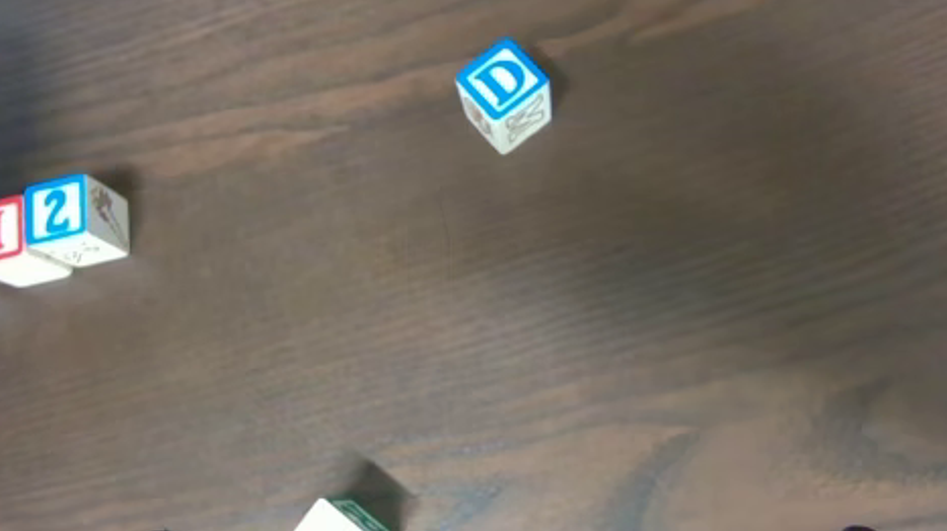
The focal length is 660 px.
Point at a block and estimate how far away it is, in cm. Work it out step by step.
Position in the image: (501, 84)
Opposite edges: (478, 60), (535, 131)
Size in pixels = √((535 − 478)² + (131 − 60)²) = 91 px
Physical size ≈ 3.9 cm
Distance from the camera = focal length × physical size ÷ size in pixels = 660 × 3.9 ÷ 91 = 28.3 cm
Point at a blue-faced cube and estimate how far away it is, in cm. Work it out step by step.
Position in the image: (80, 225)
Opposite edges: (77, 175), (77, 266)
Size in pixels = 266 − 175 = 91 px
Physical size ≈ 4.3 cm
Distance from the camera = focal length × physical size ÷ size in pixels = 660 × 4.3 ÷ 91 = 31.2 cm
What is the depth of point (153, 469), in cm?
29.0
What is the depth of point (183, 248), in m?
0.311
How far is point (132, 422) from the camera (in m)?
0.296
